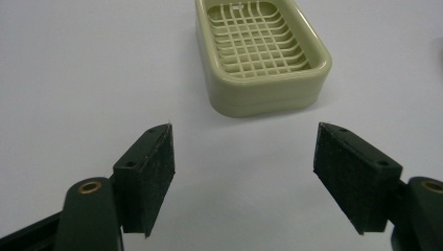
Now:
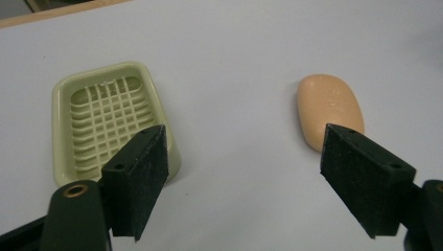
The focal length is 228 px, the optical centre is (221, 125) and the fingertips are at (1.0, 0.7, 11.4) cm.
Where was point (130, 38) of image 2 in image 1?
out of view
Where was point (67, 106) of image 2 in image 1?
[208, 19]
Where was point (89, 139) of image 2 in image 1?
[232, 57]
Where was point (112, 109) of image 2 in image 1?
[250, 32]
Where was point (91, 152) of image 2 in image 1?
[235, 68]
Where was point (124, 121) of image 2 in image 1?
[266, 48]
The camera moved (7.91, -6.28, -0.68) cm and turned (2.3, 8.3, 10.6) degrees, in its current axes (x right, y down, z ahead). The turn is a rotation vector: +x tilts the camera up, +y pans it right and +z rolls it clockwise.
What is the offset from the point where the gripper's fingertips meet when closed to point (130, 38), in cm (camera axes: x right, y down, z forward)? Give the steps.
Same point in image 1: out of view, so can't triangulate
Depth ≈ 29.6 cm
Right of the camera ≈ -12.0 cm
Down from the camera ≈ -11.5 cm
Offset = (right, down, depth) - fingertips = (-12.0, -11.5, 29.6) - (1.0, 0.7, 11.4) = (-13.0, -12.2, 18.2) cm
Between the fingers? no
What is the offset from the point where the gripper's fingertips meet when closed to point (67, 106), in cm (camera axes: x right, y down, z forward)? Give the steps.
Same point in image 1: (208, 19)
Lens distortion: small
Without the rotation = (208, 19) rotated by (-2.3, -8.3, -10.6) degrees = (156, 35)
Parallax in x = 156 - 67 = 89 px
Pixels from centre = 156 - 221 = -65 px
Depth = (focal length * move right - pixels from centre * move ahead) / parallax = (228 * 7.91 - (-65) * (-0.68)) / 89 = (1803.48 - 44.2) / 89 = 1759.28 / 89 = 19.8 cm
Right of the camera ≈ -13.6 cm
Down from the camera ≈ -1.7 cm
Offset = (right, down, depth) - fingertips = (-13.6, -1.7, 19.8) - (1.0, 0.7, 11.4) = (-14.6, -2.4, 8.4) cm
Between the fingers? no
